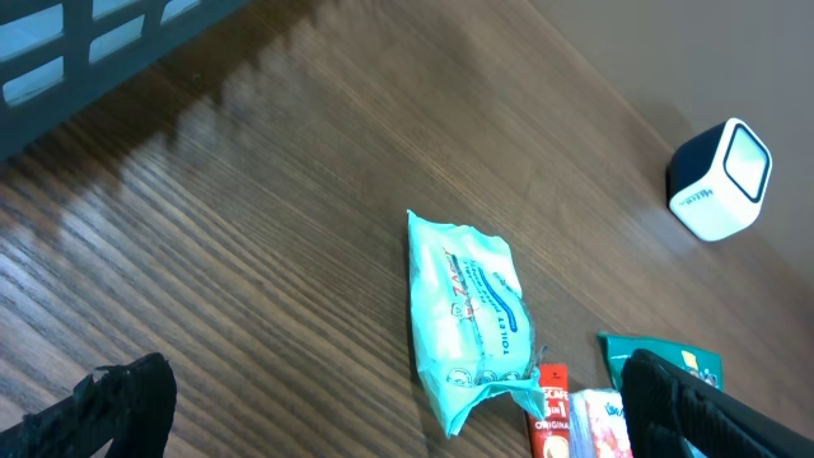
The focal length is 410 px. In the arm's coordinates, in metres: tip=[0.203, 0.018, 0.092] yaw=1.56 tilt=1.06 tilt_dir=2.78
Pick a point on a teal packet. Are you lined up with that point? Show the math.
Teal packet: pixel (473, 330)
Going straight down, the gripper lands at: (272, 411)
Offset right in the picture ≈ 0.084 m
Offset up in the picture ≈ 0.040 m
Picture right, in the arm's axes = (cos(yaw), sin(yaw)) = (cos(1.56), sin(1.56)) = (0.011, 1.000)
Picture up, in the arm's axes = (-sin(yaw), cos(yaw)) = (-1.000, 0.011)
Move = offset right × picture right + offset up × picture up = 0.084 × (0.011, 1.000) + 0.040 × (-1.000, 0.011) = (-0.039, 0.084) m
New position = tip + move = (0.203, 0.018) + (-0.039, 0.084) = (0.164, 0.102) m
Distance to move = √((-0.039)² + 0.084²) = 0.093 m
Lined up (within 0.02 m)? 0.093 ≥ 0.02, so no
